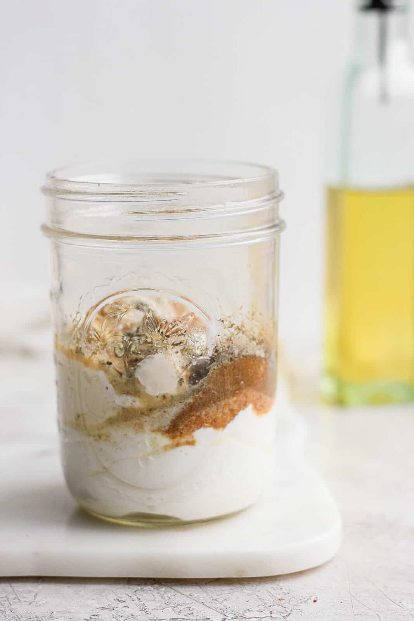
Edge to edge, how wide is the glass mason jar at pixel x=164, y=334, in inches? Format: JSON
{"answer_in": 3.1}

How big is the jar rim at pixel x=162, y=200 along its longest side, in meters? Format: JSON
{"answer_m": 0.083}

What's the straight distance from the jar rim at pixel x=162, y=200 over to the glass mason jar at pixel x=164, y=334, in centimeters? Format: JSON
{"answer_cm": 4.6}

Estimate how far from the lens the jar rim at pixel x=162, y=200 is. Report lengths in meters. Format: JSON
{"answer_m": 0.403}

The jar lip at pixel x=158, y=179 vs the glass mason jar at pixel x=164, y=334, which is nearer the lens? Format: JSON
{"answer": "glass mason jar"}

